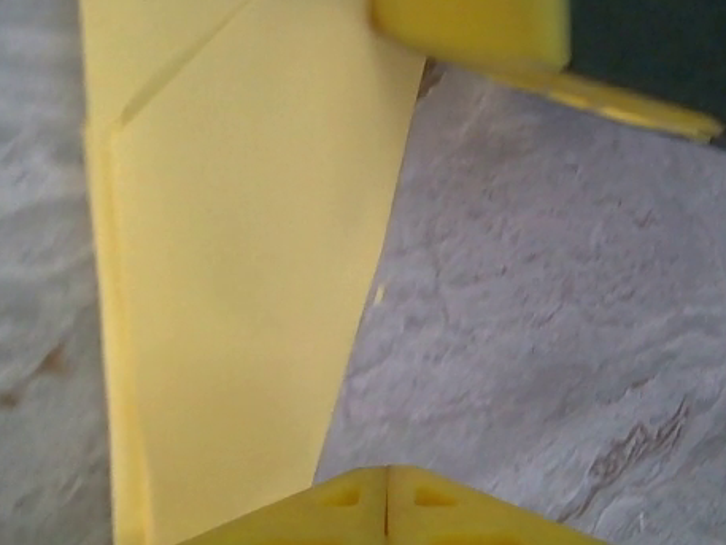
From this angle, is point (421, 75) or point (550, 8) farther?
point (421, 75)

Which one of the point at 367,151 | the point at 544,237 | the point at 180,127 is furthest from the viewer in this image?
the point at 544,237

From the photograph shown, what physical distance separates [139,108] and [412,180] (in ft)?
0.176

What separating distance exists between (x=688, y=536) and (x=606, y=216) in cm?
12.1

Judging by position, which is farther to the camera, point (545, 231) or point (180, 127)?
point (545, 231)

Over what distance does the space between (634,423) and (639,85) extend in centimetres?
12.5

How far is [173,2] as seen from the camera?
0.094 metres

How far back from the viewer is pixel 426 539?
69mm

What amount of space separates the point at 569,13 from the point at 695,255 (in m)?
0.134

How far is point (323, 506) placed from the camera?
0.258 feet

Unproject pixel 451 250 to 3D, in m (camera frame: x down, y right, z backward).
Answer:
(-0.005, 0.019, -0.132)

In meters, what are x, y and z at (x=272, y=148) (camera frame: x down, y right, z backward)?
(-0.021, -0.015, -0.105)

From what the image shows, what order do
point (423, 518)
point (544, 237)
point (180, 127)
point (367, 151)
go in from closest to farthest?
point (423, 518) < point (180, 127) < point (367, 151) < point (544, 237)

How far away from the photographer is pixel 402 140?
121 millimetres

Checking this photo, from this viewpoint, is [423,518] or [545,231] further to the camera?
[545,231]

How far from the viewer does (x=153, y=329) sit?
9.5 centimetres

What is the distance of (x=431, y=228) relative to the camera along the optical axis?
12.8 centimetres

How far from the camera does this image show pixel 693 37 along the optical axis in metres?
0.083

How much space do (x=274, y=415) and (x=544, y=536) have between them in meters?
0.054

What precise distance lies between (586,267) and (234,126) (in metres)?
0.101

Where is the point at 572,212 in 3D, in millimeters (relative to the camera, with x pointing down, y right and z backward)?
(-15, 52, -154)

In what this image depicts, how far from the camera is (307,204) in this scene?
0.110 m

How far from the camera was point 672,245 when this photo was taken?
0.183m
